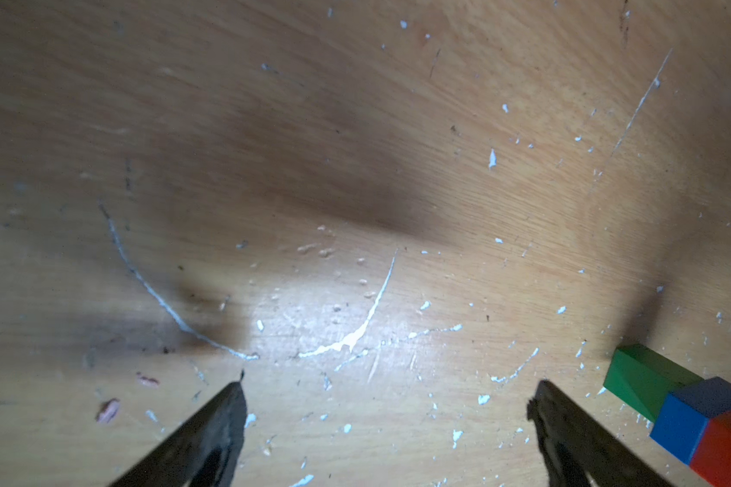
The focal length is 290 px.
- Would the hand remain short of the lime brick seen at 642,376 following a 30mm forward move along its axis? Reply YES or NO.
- YES
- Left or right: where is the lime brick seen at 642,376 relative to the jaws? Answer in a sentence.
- Horizontally, the lime brick seen at 642,376 is offset from the gripper to the right.
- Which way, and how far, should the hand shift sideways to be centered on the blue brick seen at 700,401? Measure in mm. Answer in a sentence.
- I need to move sideways to line up with the blue brick seen at 700,401, and the move is 188mm to the right.
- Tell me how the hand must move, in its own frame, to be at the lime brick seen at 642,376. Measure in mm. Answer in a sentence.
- The hand-frame displacement from the fingertips to the lime brick seen at 642,376 is 177mm to the right, 84mm down and 73mm forward.
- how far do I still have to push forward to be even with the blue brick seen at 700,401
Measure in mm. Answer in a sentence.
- Ignoring sideways offset, the blue brick seen at 700,401 is ahead of the fingertips along the gripper's pointing direction by 48mm.
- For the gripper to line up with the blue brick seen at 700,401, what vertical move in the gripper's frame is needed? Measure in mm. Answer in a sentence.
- The gripper's vertical error to the blue brick seen at 700,401, expressed in its own frame, is 74mm down.
